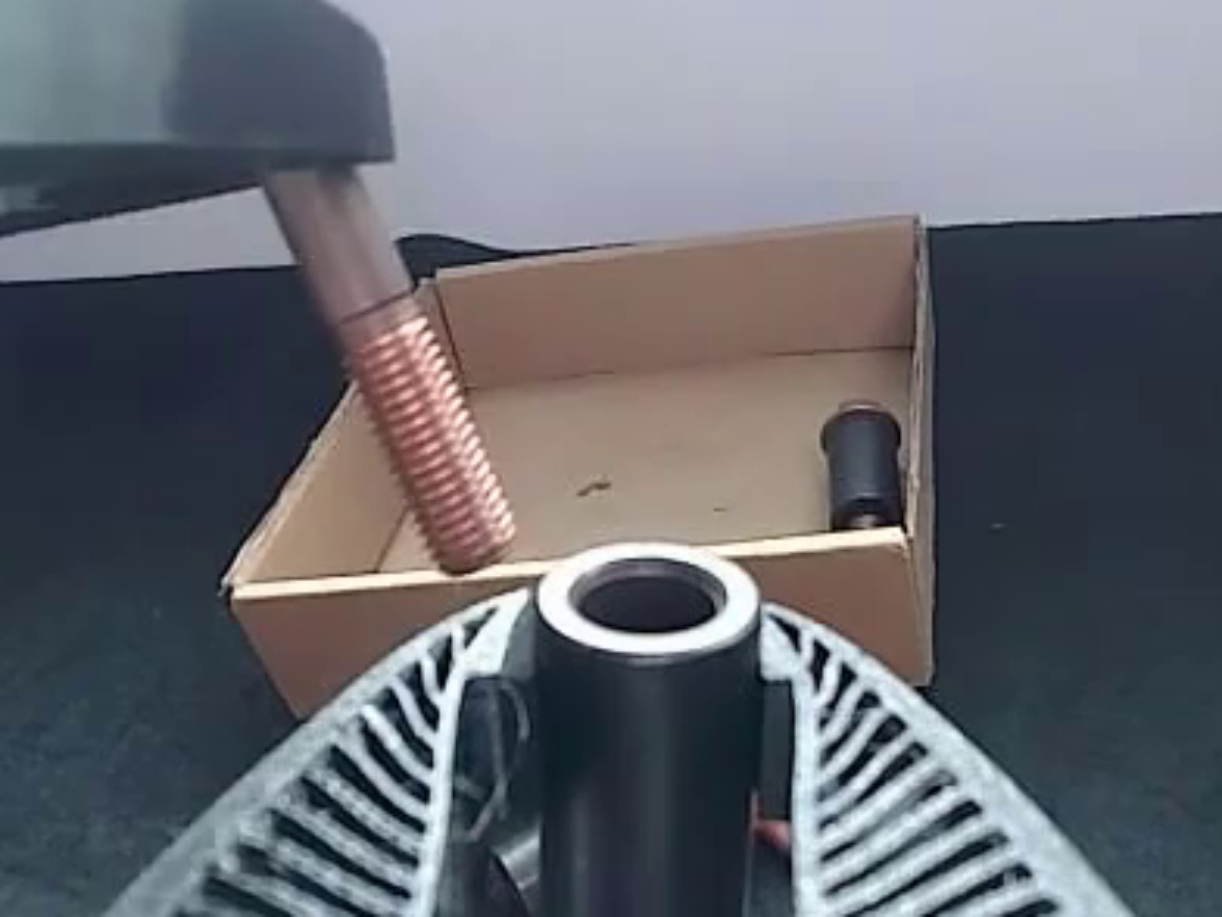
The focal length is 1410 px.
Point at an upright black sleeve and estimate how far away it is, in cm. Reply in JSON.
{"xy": [643, 815], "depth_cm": 12.1}
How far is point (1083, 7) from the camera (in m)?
0.441
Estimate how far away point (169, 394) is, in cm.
50.8
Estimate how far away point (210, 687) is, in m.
0.362
